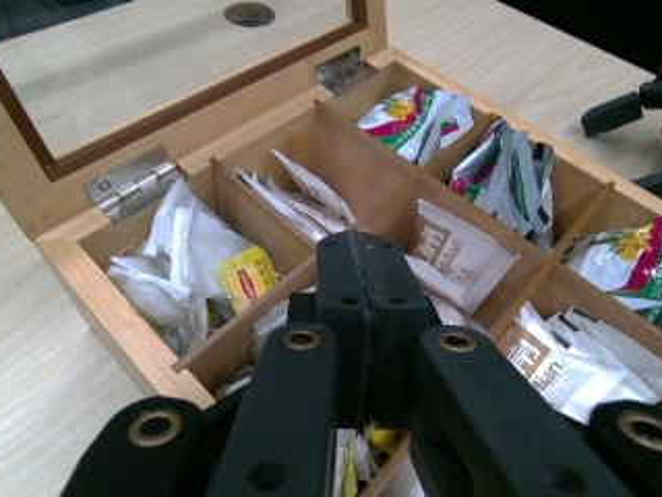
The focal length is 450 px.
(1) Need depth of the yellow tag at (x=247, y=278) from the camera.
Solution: 18.7 centimetres
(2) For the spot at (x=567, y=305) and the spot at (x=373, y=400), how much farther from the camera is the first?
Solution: 11.1 centimetres
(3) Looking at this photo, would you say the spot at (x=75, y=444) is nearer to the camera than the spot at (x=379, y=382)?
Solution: No
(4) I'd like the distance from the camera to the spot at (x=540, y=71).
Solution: 43.0 centimetres
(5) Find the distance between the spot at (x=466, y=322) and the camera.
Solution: 21.1 centimetres
